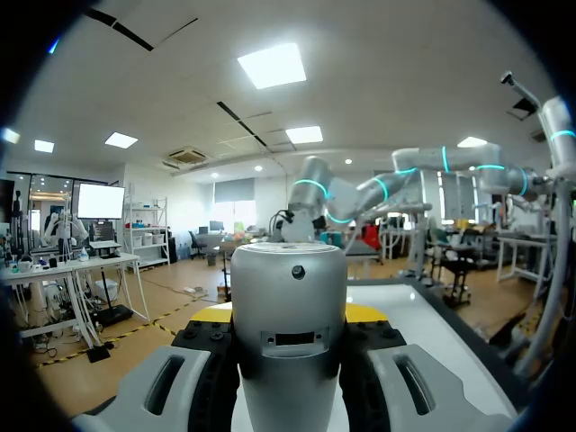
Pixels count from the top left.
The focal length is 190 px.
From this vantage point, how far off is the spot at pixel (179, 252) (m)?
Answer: 4.71 m
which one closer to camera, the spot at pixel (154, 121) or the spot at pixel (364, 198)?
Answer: the spot at pixel (364, 198)
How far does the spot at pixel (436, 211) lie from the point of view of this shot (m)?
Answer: 4.02 m
